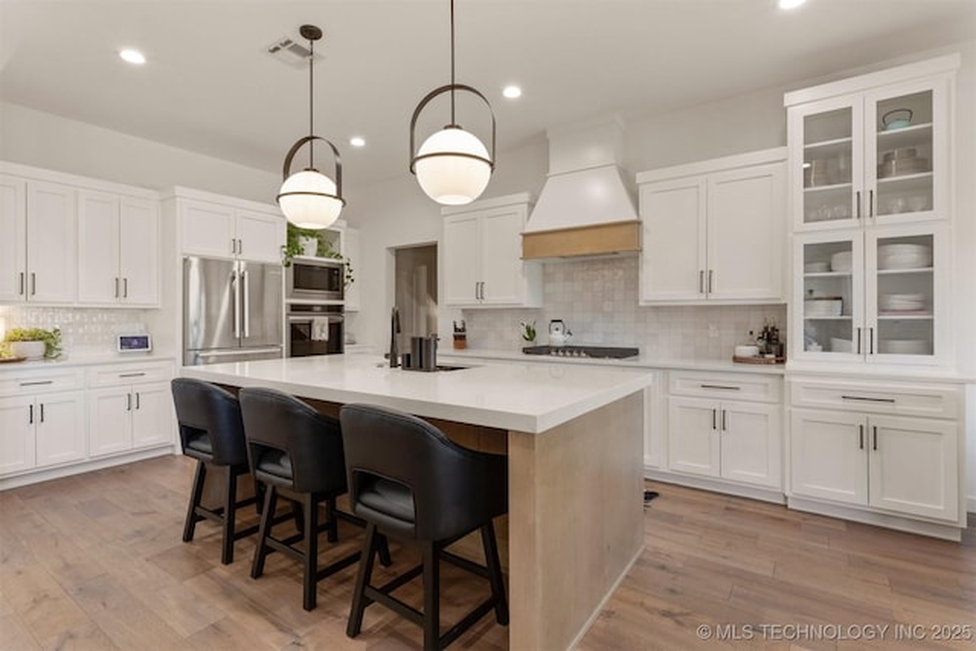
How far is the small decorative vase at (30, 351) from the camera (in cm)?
373.1
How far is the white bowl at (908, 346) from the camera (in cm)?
286.1
